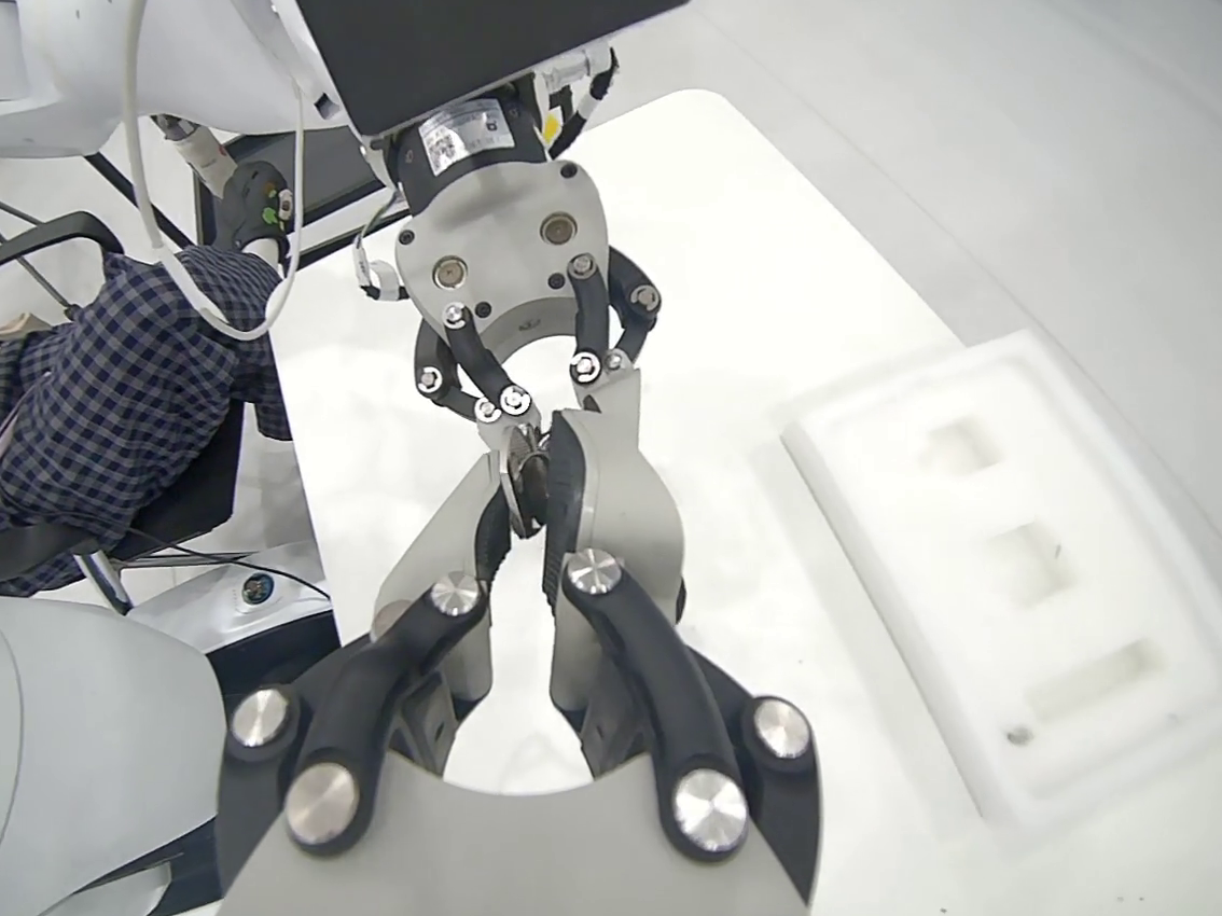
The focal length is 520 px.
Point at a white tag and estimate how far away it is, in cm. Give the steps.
Location: (477, 126)
Opposite edges: (425, 149), (504, 119)
Size in pixels = sqrt((504 - 425)**2 + (149 - 119)**2) = 85 px
Real size ~ 2.9 cm
Depth = focal length * real size / size in pixels = 520 * 2.9 / 85 = 17.7 cm
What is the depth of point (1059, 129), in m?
1.219
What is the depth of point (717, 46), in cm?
157.4
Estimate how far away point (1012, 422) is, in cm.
37.6
